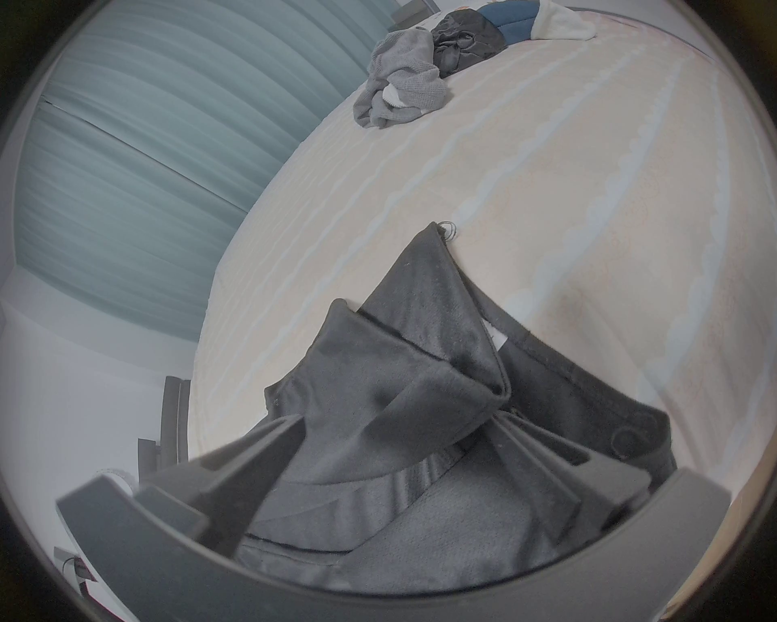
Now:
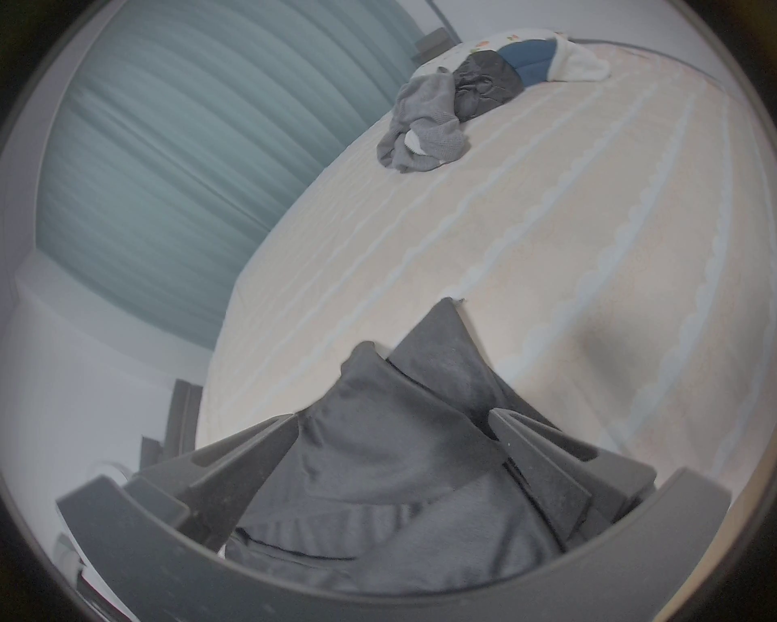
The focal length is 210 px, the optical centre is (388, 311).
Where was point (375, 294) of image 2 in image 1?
[355, 246]
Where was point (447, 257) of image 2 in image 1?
[434, 196]
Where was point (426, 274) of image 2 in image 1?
[412, 216]
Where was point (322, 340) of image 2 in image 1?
[300, 306]
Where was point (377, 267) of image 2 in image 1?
[357, 219]
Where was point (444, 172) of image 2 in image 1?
[426, 120]
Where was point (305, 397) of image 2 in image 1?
[285, 371]
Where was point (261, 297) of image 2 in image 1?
[239, 276]
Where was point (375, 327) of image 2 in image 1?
[356, 281]
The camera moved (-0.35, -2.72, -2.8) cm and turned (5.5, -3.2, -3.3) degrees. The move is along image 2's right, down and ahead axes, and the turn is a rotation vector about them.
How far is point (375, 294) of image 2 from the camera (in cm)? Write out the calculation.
Match in image 1: (355, 246)
Lens distortion: small
Without the rotation = (355, 246) rotated by (-5.5, 3.2, 3.3) degrees = (371, 266)
Disparity in y = 266 - 294 = -28 px
Pixels from centre = 266 - 311 = -45 px
Depth = (focal length * move down - pixels from centre * move ahead) / disparity = (210 * (-2.72) - (-45) * (-2.8)) / (-28) = (-571.2 - 126) / (-28) = -697.2 / (-28) = 24.9 cm
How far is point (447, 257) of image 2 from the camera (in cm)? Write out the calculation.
Match in image 1: (434, 196)
Lens distortion: too large to triangulate
Estimated depth ~ 19.9 cm
